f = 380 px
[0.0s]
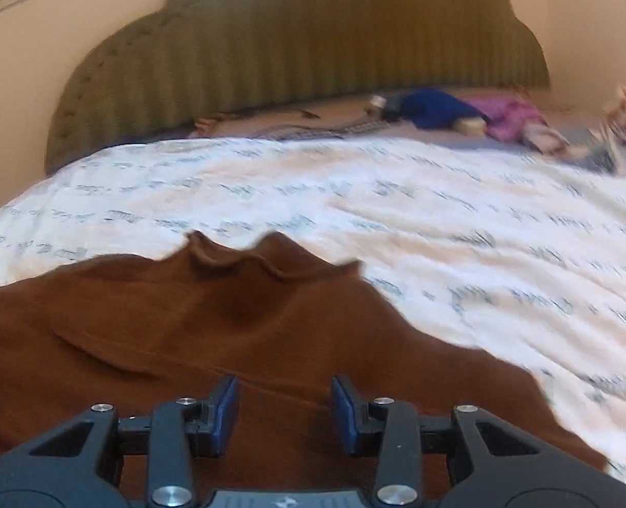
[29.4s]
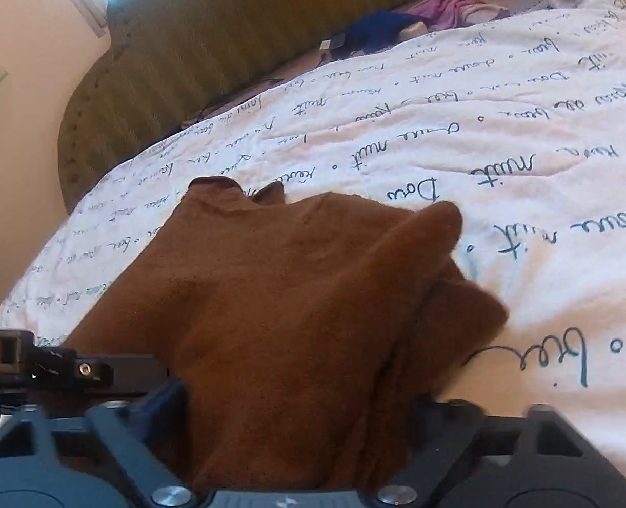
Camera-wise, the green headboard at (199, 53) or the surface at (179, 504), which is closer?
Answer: the surface at (179, 504)
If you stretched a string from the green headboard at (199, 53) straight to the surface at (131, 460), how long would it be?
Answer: 115.6 cm
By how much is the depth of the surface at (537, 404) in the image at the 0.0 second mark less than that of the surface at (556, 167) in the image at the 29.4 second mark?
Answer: 3.6 cm
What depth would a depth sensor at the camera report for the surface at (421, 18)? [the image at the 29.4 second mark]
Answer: 76.1 cm
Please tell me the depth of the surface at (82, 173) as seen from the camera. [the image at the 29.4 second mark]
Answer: 93.0 cm
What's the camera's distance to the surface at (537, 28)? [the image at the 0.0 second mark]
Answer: 148.1 cm
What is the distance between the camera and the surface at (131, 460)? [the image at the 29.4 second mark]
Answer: 6.0 cm
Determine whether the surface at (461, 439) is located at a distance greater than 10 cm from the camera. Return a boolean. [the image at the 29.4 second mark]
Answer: false
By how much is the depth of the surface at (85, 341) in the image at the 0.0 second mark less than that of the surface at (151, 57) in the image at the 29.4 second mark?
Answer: 70.1 cm
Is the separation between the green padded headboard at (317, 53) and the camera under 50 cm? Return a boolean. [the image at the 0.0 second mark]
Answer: false
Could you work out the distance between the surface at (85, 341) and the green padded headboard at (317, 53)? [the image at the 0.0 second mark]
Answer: 104.6 cm
